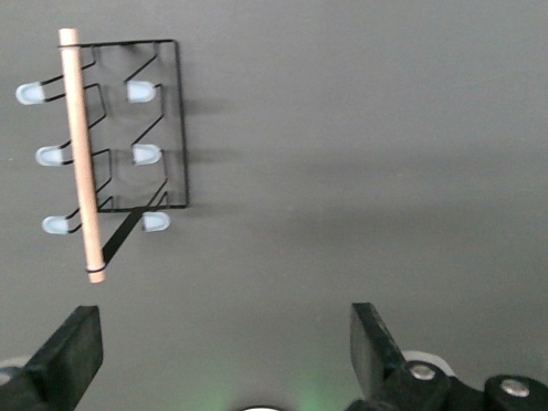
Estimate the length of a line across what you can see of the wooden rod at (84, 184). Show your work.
True size ≈ 24.8 cm
Edge pixels: (67, 29), (96, 281)
Size in pixels = √((96 − 67)² + (281 − 29)²) = 254 px
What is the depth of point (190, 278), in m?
0.630
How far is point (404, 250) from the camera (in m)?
0.616
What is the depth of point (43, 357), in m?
0.117
